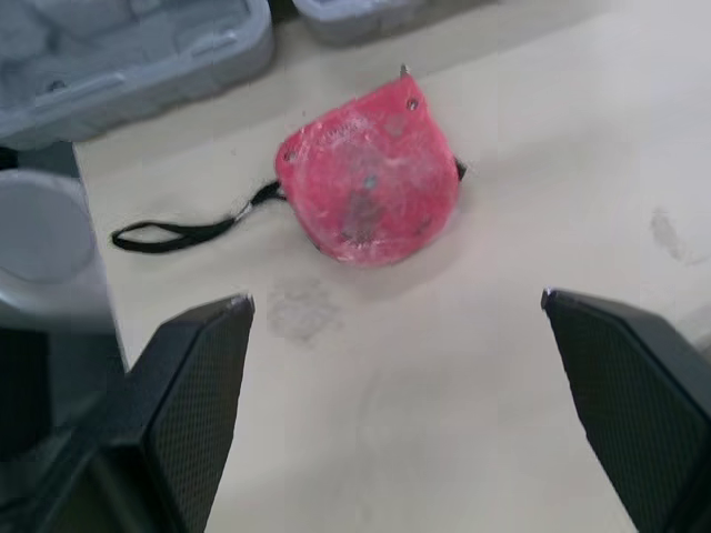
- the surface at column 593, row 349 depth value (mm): 81
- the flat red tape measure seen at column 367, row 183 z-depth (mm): 152
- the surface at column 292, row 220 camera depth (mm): 170
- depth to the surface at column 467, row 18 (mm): 173
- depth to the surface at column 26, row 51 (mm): 169
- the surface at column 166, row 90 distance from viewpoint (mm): 155
